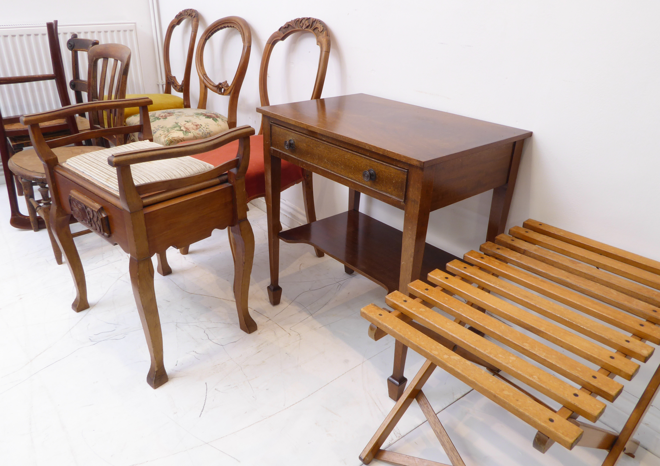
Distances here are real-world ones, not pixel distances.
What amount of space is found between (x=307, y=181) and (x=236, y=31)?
1186 mm

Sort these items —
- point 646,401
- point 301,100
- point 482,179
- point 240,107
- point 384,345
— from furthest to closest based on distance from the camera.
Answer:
point 240,107 → point 301,100 → point 384,345 → point 482,179 → point 646,401

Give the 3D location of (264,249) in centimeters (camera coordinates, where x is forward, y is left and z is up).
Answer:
(254, 36, -9)

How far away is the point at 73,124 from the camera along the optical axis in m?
2.62

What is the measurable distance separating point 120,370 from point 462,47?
1710 mm

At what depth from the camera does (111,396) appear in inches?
62.5

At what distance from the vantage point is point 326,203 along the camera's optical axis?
8.38 feet

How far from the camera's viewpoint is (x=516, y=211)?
1.68 meters

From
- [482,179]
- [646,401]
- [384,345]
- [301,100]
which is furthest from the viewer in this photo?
[301,100]

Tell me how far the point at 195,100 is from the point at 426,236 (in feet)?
7.34

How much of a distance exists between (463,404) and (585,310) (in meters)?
0.63

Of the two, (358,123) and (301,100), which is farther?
(301,100)

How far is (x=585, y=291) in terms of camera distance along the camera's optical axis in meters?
1.20

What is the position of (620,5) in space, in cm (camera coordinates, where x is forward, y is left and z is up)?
(128, -80, 63)

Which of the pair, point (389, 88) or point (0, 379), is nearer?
point (0, 379)

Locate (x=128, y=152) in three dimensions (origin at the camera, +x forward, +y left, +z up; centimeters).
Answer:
(135, 59, 23)

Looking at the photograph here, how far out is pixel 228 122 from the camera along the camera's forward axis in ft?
8.75

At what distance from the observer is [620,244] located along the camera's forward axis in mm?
1444

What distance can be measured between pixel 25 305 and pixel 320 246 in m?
1.32

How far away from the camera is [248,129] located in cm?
160

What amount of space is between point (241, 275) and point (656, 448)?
1.49 m

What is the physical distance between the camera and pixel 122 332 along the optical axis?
189cm

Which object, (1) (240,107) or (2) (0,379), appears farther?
(1) (240,107)
